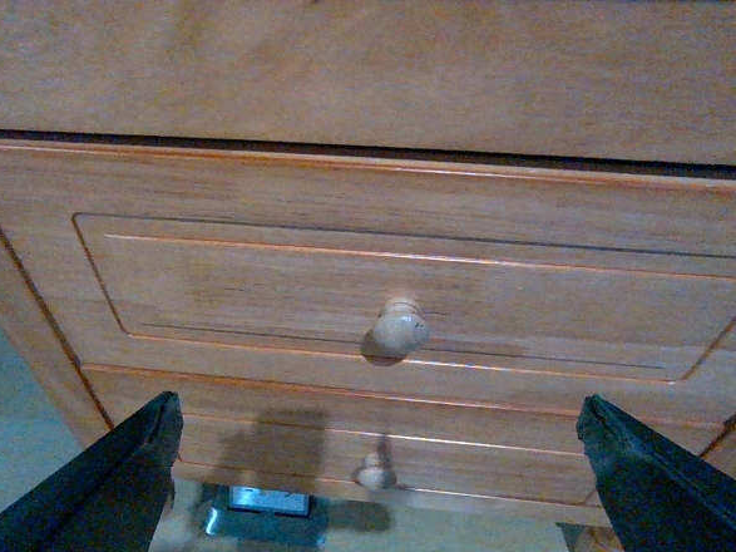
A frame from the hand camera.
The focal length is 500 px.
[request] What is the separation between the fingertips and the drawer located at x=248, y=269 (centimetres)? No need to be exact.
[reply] The gap is 13cm.
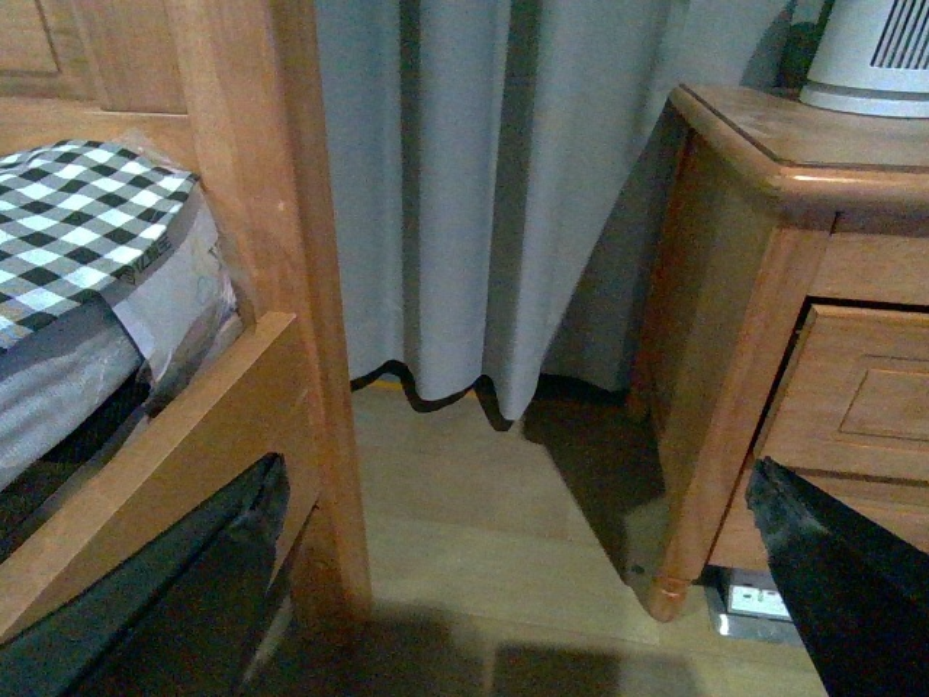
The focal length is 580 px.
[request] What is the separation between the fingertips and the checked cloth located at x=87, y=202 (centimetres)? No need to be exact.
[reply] The gap is 29cm.
